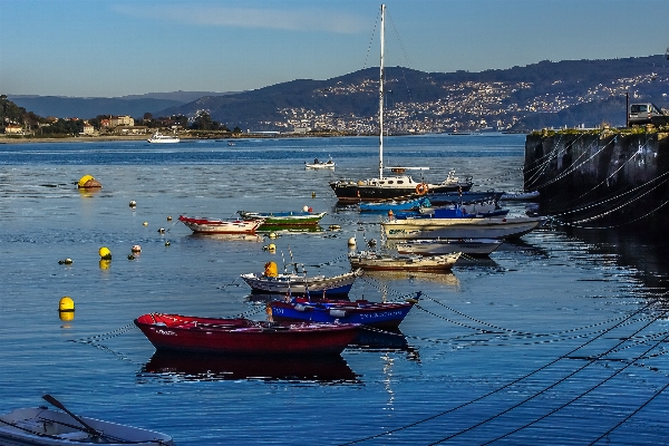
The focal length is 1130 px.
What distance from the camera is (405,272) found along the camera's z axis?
38.4m

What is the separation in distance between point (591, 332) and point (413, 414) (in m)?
8.69

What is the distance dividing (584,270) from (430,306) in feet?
30.7

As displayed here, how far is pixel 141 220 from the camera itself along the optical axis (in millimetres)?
60625

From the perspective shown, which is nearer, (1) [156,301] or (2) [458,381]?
(2) [458,381]

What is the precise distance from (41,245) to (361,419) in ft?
101

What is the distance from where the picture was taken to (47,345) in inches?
1058

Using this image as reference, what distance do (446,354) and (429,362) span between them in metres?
0.99

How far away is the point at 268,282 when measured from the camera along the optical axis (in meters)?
33.5

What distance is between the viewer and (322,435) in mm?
19688

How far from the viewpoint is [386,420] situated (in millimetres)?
20531

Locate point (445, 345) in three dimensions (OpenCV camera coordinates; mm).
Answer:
(2635, 2899, 26906)

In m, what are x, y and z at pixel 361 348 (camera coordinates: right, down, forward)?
(0.64, 2.96, 26.70)

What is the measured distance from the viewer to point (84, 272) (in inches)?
1561

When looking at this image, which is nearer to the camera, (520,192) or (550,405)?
(550,405)

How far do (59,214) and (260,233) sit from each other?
16342mm

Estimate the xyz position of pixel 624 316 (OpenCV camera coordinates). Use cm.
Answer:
(772, 248, 3012)

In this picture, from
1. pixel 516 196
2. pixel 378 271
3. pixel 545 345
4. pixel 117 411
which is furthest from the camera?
pixel 516 196

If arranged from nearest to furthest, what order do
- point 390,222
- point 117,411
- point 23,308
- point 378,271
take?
point 117,411 → point 23,308 → point 378,271 → point 390,222

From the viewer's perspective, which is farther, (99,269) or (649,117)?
(649,117)

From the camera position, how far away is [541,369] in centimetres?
2412

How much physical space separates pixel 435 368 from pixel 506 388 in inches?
89.5

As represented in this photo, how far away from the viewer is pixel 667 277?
36719mm
